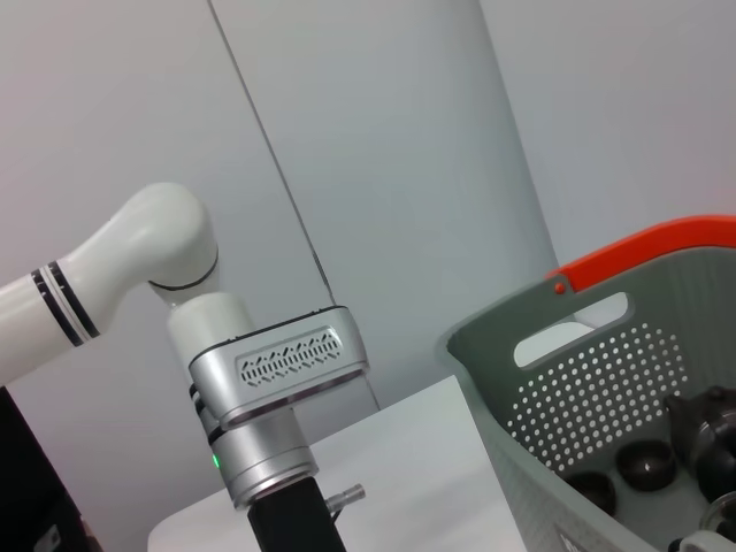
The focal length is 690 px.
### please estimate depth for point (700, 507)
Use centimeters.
52.8 centimeters or so.

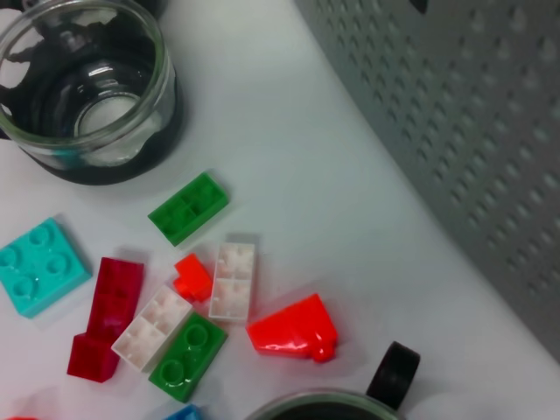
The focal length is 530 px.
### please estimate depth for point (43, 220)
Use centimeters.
24.2 centimeters or so.

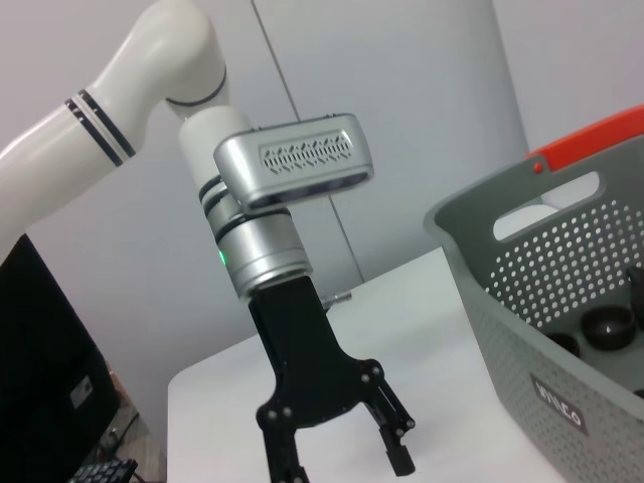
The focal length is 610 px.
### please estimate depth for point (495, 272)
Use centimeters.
55.3 centimeters or so.

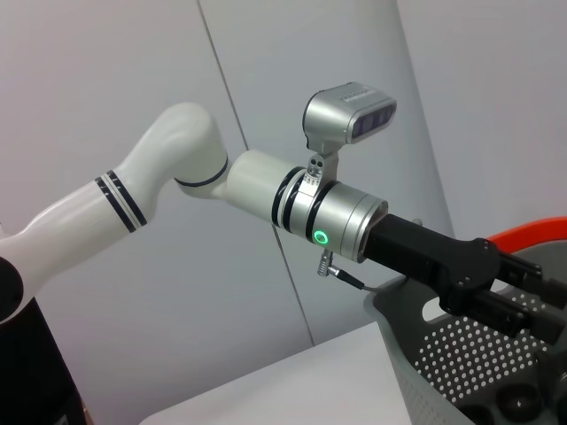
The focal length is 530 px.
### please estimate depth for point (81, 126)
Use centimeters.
84.3 centimeters or so.

